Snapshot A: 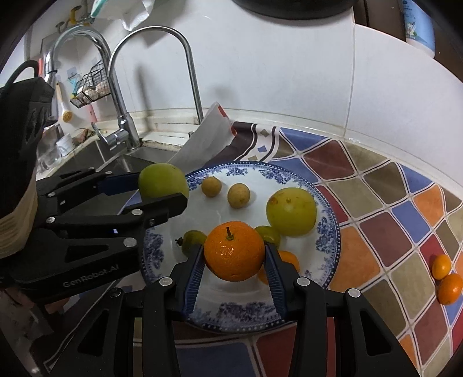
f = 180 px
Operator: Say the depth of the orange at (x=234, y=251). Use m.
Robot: 0.101 m
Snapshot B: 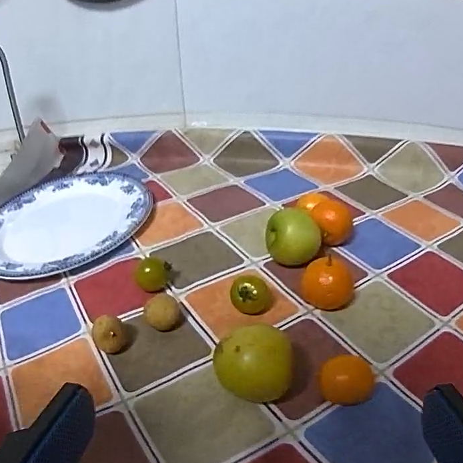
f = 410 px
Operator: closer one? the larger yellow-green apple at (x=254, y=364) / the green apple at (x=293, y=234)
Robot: the larger yellow-green apple
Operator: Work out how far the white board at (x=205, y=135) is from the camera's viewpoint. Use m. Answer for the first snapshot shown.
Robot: 0.268 m
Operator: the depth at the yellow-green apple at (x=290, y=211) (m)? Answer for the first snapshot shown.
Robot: 0.150 m
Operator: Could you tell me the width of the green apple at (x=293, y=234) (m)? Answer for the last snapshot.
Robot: 0.048 m
